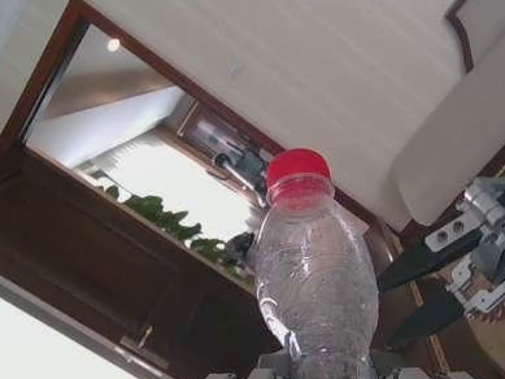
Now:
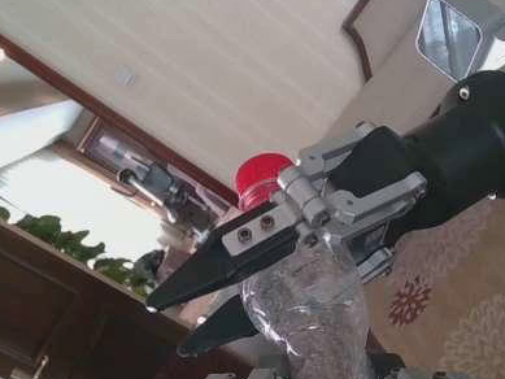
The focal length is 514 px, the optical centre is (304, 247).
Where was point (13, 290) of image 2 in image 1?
[123, 264]
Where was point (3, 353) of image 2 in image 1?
[114, 321]
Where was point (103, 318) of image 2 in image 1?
[200, 295]
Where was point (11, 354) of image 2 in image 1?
[121, 323]
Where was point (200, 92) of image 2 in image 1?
[300, 83]
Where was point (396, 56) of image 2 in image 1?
[500, 46]
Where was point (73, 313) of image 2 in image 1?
[174, 288]
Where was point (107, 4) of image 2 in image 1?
out of view
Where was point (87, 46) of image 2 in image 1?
[197, 38]
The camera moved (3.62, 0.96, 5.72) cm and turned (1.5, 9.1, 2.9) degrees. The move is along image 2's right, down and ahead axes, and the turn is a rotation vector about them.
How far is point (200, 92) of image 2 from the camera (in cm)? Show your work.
Match in image 1: (300, 83)
Lens distortion: small
With the camera's turn undone = (300, 83) rotated by (-1.5, -9.1, -2.9) degrees = (210, 98)
Shift in x = 210 − 200 = 10 px
Pixels from centre = 210 − 304 = -94 px
Depth = (focal length × move right − pixels from centre × move ahead) / shift = (514 × 3.62 − (-94) × 5.72) / 10 = (1860.68 − (-537.68)) / 10 = 2398.36 / 10 = 239.8 cm
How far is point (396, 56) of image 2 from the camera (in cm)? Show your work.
Match in image 1: (500, 46)
Lens distortion: small
With the camera's turn undone = (500, 46) rotated by (-1.5, -9.1, -2.9) degrees = (400, 63)
Shift in y = 63 − 56 = 7 px, too small to triangulate
Estimated depth ≈ 236.7 cm
